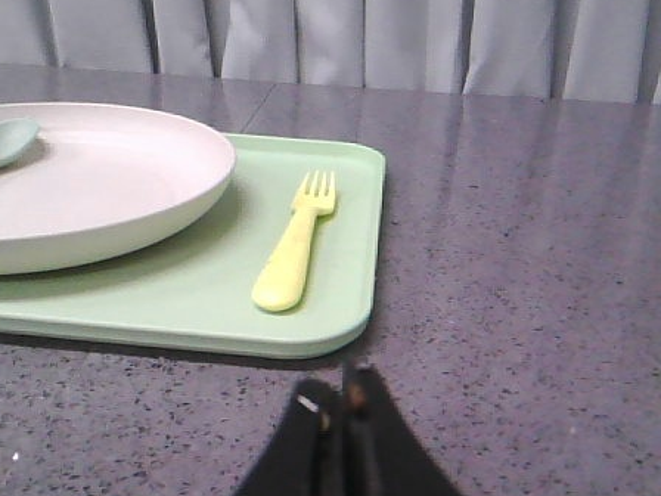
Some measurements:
Does pixel (567, 365) appear closer to the camera than pixel (84, 468) in this picture?
Answer:
No
Distance from camera: which is greater, pixel (78, 335) or pixel (196, 53)?
Answer:
pixel (196, 53)
Camera distance of pixel (514, 403)? Measure in centimetres. Digits only.
Answer:
27.4
What's the depth of pixel (397, 77) in this frame? Measure in centimetres. Digits only.
Answer:
73.5
How far is it from pixel (514, 403) over to pixel (397, 77)? Measure in centimetres. Digits only.
Answer:
51.6
How far away from the viewer does pixel (188, 332) sit? Measure in centimetres. Digits only.
Answer:
28.1
